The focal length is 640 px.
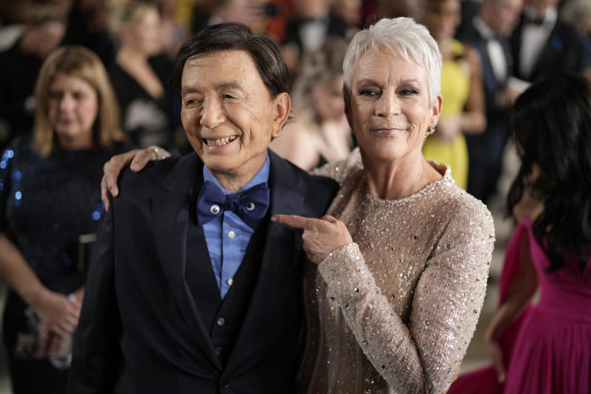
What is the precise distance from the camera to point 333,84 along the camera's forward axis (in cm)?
362

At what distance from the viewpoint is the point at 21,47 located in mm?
4434

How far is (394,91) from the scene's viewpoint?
162 centimetres

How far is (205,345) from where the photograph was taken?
156 cm

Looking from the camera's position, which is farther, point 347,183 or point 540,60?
point 540,60

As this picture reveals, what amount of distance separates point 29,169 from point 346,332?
4.98 ft

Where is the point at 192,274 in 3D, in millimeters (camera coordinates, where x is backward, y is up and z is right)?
(-1602, -193, -258)

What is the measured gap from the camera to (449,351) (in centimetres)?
152

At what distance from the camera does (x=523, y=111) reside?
229 centimetres

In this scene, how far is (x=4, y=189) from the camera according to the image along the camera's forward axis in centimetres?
252

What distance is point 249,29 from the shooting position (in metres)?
1.66

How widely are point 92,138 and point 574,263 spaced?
6.33 feet

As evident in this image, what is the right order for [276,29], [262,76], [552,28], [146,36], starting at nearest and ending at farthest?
[262,76]
[146,36]
[552,28]
[276,29]

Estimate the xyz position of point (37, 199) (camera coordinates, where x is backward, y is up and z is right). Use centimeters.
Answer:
(-248, -1, -100)

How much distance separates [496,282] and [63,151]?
139 inches

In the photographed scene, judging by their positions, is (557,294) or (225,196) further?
(557,294)

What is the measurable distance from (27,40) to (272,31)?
115 inches

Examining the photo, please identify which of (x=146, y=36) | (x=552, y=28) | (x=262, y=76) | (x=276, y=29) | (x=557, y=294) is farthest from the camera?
(x=276, y=29)

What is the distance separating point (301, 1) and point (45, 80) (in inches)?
154

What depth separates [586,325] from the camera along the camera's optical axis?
2219mm

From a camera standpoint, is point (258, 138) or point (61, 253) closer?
point (258, 138)

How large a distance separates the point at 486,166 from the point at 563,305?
3.20 meters

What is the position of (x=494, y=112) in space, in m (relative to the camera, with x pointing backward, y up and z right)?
(-5.28, 0.70, 1.64)
